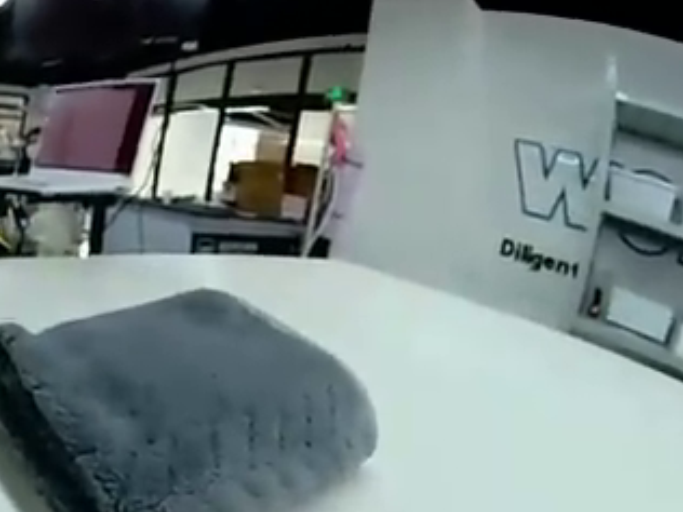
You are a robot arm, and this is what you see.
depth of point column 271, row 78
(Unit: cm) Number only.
437.3
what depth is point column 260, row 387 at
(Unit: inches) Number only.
8.2
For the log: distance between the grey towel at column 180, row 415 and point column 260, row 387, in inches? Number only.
1.9
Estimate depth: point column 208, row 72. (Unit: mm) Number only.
4836
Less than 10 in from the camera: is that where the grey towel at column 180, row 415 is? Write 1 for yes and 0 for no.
1
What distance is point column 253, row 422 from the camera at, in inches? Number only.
7.2
